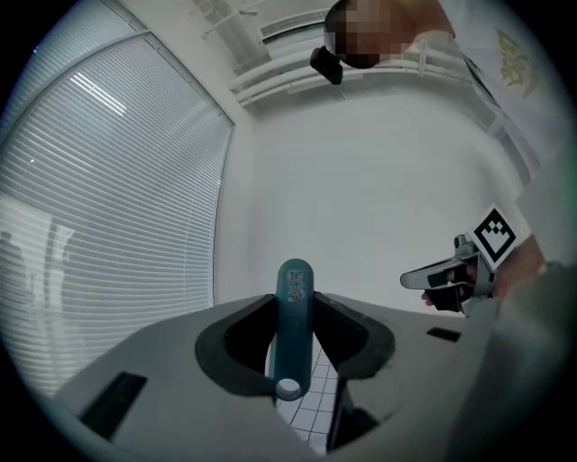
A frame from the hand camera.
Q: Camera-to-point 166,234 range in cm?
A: 47.4 cm
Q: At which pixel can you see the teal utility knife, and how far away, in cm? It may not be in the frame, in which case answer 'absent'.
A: 293,324, 8.7 cm
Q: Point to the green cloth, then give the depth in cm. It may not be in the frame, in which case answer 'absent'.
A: absent
